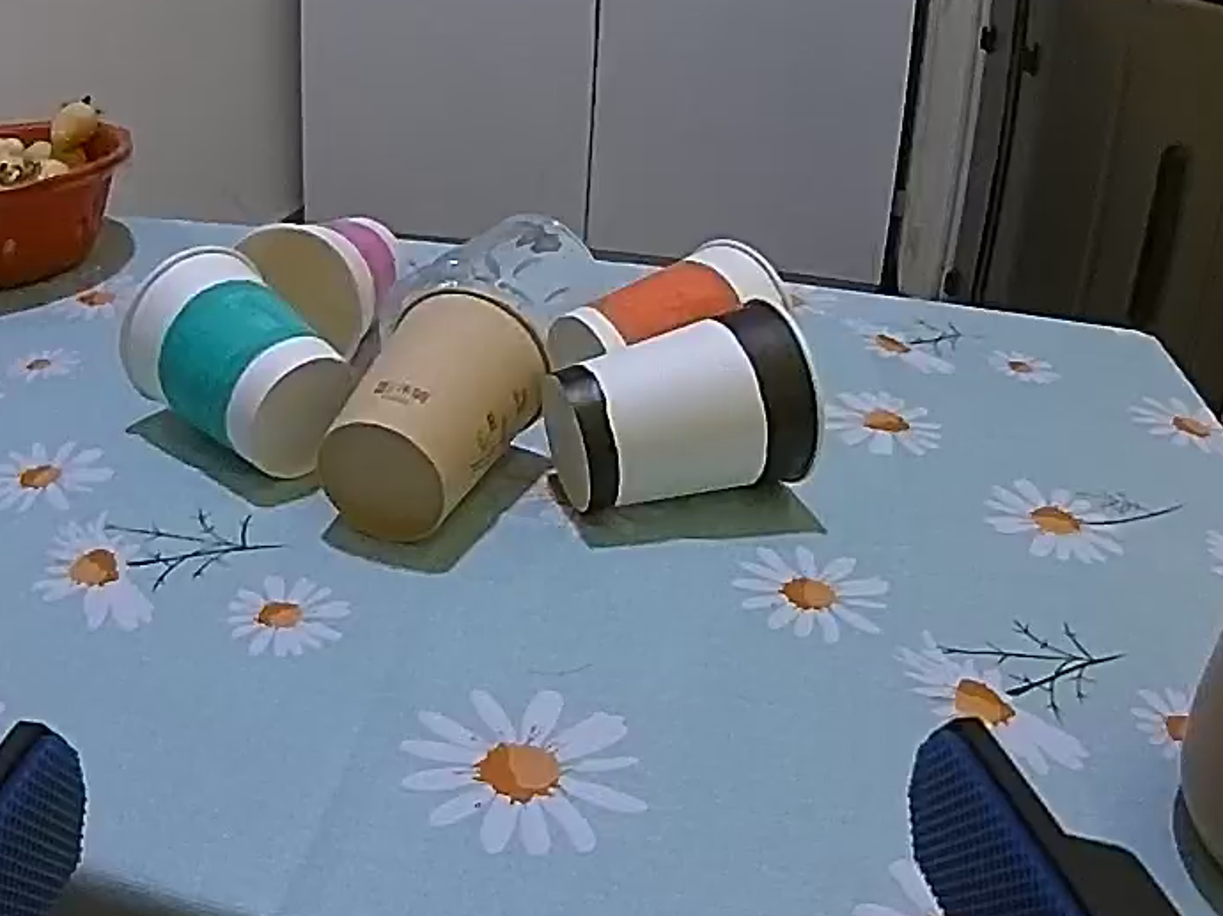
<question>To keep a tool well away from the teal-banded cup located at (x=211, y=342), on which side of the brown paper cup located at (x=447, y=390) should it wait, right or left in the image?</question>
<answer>right</answer>
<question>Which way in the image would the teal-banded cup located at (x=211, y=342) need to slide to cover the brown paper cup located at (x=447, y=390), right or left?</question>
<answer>right</answer>
